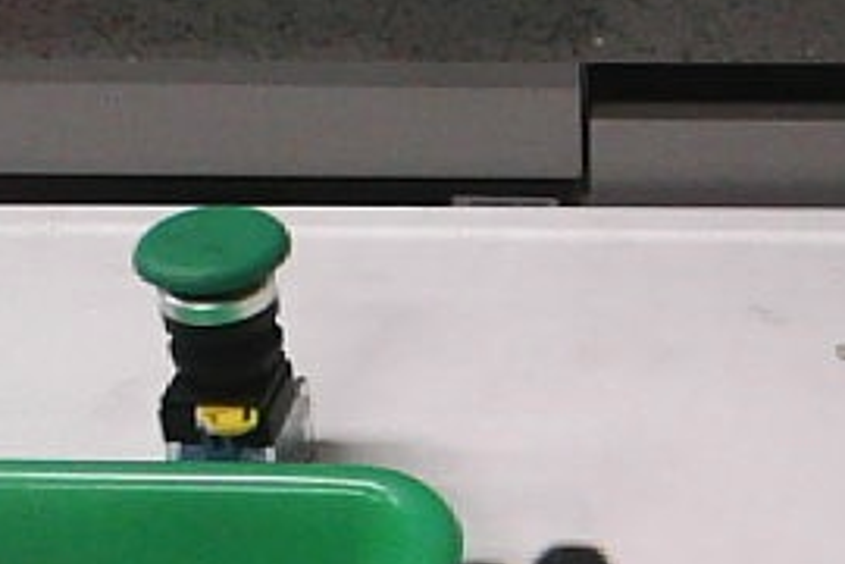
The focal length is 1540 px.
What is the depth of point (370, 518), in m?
0.372
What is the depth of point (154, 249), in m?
0.378
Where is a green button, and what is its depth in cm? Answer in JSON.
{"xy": [204, 255], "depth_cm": 37.6}
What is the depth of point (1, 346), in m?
0.489
